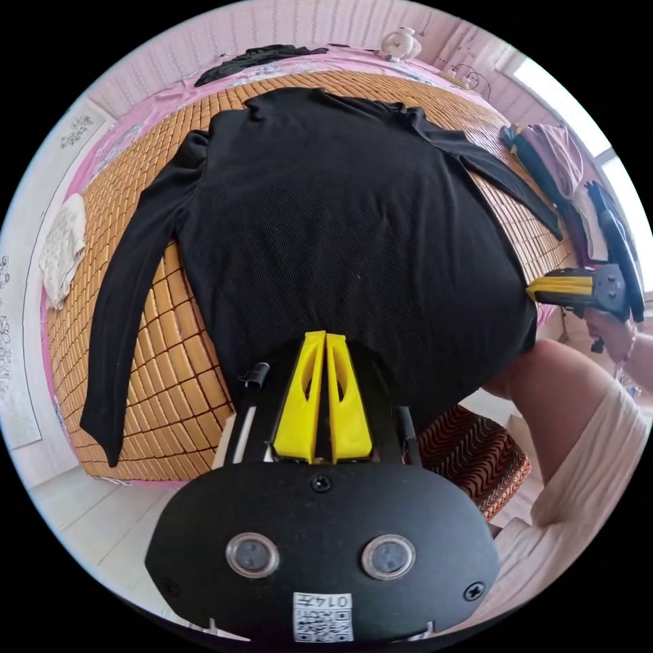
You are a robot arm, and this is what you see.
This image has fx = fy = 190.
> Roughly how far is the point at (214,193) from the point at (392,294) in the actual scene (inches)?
It's about 12.1 in.
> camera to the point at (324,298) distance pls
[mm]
It's roughly 234 mm from the lens.
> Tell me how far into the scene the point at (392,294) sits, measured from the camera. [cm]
The camera is 24.2 cm from the point at (392,294).
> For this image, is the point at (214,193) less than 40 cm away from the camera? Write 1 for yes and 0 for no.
1
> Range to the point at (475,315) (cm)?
It's about 25.2 cm away.
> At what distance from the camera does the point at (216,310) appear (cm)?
21.8 cm from the camera.
